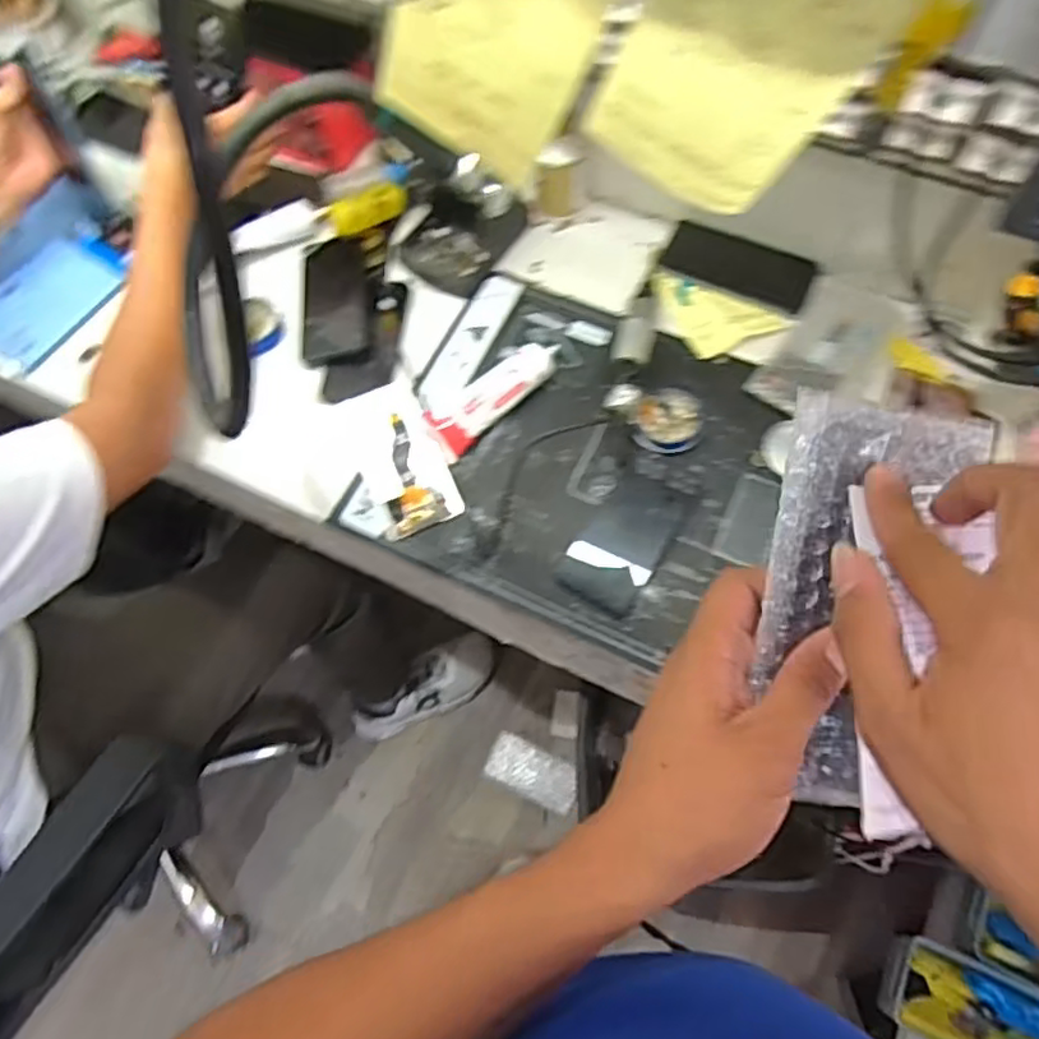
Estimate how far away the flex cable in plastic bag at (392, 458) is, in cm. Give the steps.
Endpoints: (363, 394), (415, 535)
Real size: about 14.4 cm
Size in pixels = sqrt((415 - 363)^2 + (535 - 394)^2) = 150 px
Focal length: about 750 px
Distance = focal length * real size / size in pixels = 750 * 14.4 / 150 = 72.0 cm
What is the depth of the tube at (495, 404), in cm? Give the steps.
Endpoints: (432, 431), (558, 347)
Real size: about 14.9 cm
Size in pixels = sqrt((558 - 432)^2 + (431 - 347)^2) = 151 px
Distance = focal length * real size / size in pixels = 750 * 14.9 / 151 = 74.0 cm
